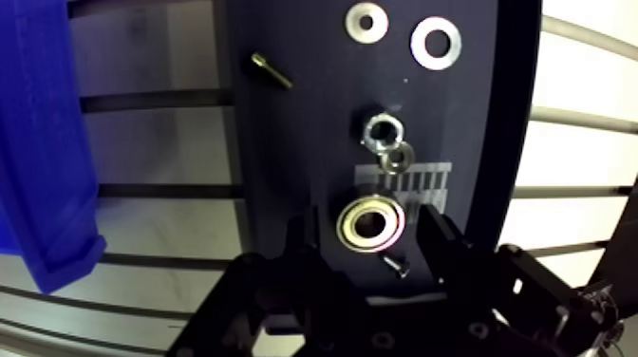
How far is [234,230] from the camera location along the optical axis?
0.645ft

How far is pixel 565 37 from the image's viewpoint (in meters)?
0.148

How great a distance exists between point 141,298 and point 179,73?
0.156m

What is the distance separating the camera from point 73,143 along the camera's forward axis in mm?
152

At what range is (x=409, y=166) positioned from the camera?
0.568 feet

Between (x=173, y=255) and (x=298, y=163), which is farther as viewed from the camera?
(x=173, y=255)

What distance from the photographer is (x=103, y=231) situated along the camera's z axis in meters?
0.195

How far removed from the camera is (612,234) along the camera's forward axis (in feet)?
0.714

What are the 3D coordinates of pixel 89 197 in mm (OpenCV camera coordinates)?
(-114, 8, 169)

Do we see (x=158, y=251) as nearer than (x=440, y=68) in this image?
No

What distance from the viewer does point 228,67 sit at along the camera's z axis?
0.154 m

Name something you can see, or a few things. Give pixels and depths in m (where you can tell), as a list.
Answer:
- small bolt [272, 71]: 0.145 m
- small ring [403, 156]
- bearing [370, 225]: 0.185 m
- dark tray [304, 124]: 0.163 m
- hex nut [380, 128]: 0.161 m

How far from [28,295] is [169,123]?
214 mm

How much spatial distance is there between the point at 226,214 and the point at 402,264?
0.332ft

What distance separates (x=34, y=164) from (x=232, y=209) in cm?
10.4

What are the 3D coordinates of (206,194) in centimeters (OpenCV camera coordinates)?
(-5.2, 0.6, 18.9)

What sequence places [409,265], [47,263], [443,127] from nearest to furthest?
[47,263], [443,127], [409,265]

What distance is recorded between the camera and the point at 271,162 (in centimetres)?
17.1
